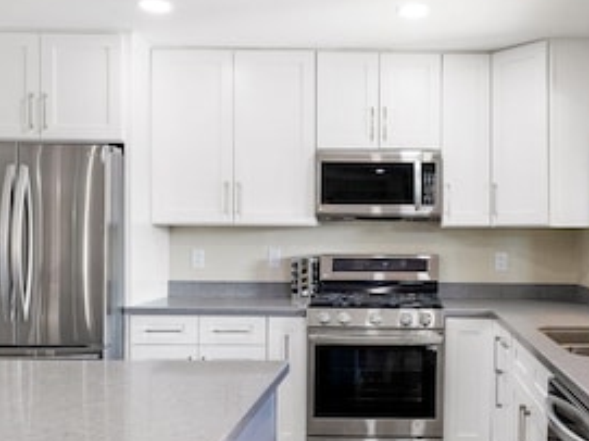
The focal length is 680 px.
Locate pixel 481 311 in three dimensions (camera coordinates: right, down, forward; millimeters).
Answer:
(1001, 488, 3508)

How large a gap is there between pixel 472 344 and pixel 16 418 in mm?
2554

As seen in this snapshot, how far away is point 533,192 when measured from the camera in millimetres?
3581

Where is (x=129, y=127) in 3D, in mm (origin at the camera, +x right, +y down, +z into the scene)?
(-841, -486, 3864)

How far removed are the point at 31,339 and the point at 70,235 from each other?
556 millimetres

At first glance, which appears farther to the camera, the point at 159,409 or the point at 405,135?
the point at 405,135

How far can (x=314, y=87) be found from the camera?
3968mm

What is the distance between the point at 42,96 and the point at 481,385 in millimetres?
2776

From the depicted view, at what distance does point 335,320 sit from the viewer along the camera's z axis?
362 centimetres

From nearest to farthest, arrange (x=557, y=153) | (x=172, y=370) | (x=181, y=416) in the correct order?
(x=181, y=416) → (x=172, y=370) → (x=557, y=153)

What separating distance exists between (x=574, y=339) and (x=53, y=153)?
2.72 metres

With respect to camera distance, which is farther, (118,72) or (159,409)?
(118,72)

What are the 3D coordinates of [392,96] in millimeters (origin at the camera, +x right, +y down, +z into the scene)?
(573, -702, 3895)

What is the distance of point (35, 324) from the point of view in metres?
3.68

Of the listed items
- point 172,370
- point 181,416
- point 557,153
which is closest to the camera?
point 181,416

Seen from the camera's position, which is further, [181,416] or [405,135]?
[405,135]

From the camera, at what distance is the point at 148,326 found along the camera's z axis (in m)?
3.80

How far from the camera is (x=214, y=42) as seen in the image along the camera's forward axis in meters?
3.95

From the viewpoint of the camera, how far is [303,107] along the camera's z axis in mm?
3977

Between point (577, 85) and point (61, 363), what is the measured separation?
282cm

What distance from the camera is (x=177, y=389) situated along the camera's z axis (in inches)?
67.8

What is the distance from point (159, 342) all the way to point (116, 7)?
1684 millimetres

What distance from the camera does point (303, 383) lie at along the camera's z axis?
3705 mm
